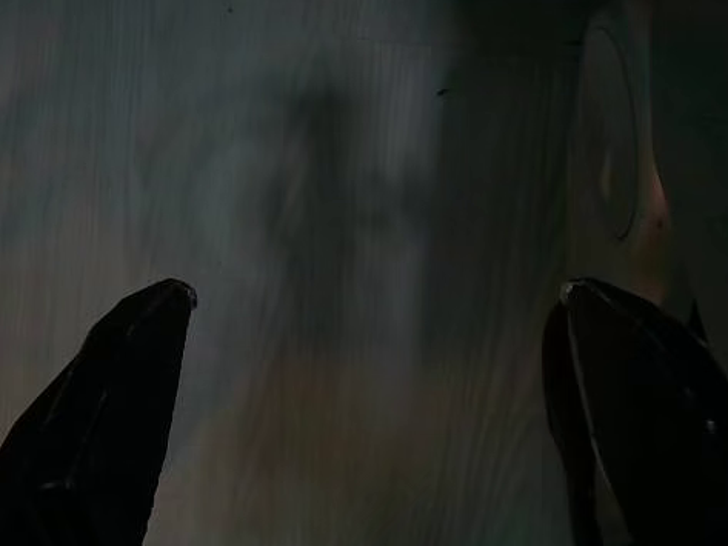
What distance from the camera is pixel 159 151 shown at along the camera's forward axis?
0.46 m

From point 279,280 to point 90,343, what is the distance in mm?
369

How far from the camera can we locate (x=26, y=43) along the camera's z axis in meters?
0.46

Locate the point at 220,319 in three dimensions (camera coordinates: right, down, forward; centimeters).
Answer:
(-10.6, 3.4, 46.4)

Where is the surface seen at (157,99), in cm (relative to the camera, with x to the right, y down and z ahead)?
(-15.3, -12.9, 45.2)

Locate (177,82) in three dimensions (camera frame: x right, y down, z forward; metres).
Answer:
(-0.137, -0.140, 0.447)

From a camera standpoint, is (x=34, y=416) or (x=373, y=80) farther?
(x=373, y=80)

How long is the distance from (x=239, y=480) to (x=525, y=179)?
0.30 meters

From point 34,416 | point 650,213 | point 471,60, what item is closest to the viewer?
point 34,416

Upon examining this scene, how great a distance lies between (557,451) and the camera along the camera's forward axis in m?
0.43

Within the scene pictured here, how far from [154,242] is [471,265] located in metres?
0.23

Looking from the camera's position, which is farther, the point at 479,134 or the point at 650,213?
the point at 479,134

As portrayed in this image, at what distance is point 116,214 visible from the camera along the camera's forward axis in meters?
0.47

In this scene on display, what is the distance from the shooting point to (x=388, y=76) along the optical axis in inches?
16.59

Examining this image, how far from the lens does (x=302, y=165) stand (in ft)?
1.45

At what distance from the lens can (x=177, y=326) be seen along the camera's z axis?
0.343 ft

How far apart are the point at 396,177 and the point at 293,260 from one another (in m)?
0.09

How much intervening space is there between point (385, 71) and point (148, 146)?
0.607 ft

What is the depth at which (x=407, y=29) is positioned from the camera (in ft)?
1.36

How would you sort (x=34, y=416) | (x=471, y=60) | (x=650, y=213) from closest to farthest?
1. (x=34, y=416)
2. (x=650, y=213)
3. (x=471, y=60)

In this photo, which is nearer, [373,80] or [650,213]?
[650,213]

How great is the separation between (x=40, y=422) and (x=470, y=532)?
42.6 cm

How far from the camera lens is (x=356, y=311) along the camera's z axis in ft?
1.46
